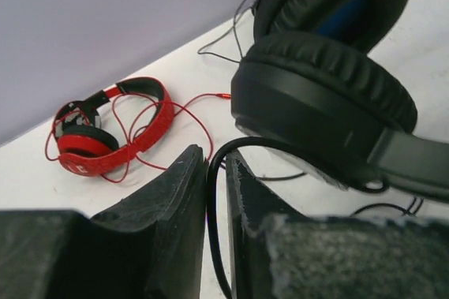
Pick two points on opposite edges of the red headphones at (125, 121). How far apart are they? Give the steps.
Real span ≈ 17.8 cm
Edge pixels: (58, 149), (172, 103)
Apparent span = √((172 - 58)² + (149 - 103)²) = 123 px
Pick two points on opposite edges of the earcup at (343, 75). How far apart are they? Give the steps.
Real span ≈ 8.1 cm
Edge pixels: (260, 40), (414, 105)
Apparent span = √((414 - 260)² + (105 - 40)²) = 167 px
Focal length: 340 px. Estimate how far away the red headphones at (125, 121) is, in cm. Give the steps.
Distance = focal length · real span / apparent span = 340 · 17.8 / 123 = 49.2 cm
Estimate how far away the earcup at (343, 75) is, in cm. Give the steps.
Distance = focal length · real span / apparent span = 340 · 8.1 / 167 = 16.5 cm
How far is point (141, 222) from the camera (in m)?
0.069
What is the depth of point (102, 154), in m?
0.498
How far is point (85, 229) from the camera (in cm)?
3.9
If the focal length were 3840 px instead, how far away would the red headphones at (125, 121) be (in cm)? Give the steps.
Distance = focal length · real span / apparent span = 3840 · 17.8 / 123 = 555.7 cm
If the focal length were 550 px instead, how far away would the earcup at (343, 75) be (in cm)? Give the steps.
Distance = focal length · real span / apparent span = 550 · 8.1 / 167 = 26.7 cm
